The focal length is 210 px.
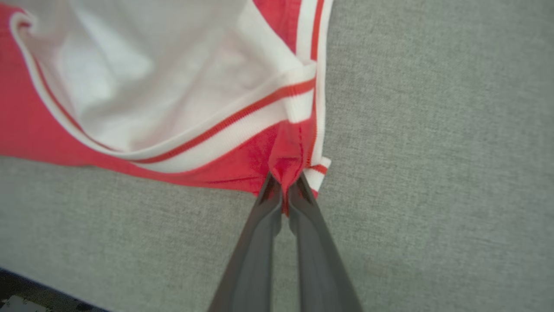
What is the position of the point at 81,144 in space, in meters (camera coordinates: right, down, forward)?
(-0.102, -0.006, 0.108)

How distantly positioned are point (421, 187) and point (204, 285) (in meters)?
0.119

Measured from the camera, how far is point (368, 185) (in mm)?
104

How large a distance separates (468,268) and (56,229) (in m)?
0.215

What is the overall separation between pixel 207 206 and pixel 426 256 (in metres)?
0.110

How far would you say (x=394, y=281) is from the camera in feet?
0.330

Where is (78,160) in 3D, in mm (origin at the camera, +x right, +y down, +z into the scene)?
(-104, 3, 108)

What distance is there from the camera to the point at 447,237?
0.101 meters

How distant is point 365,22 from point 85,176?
0.561ft

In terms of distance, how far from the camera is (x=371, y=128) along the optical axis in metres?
0.107

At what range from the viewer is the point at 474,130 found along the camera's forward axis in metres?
0.107

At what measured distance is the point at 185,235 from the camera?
106 mm

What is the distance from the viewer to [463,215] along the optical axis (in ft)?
0.335

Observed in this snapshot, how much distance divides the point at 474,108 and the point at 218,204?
5.60 inches

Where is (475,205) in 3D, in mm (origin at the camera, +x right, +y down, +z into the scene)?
(100, 25, 103)

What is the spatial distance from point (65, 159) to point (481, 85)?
227 millimetres

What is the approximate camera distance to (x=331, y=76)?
11.0 cm

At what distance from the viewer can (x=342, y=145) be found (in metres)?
0.106
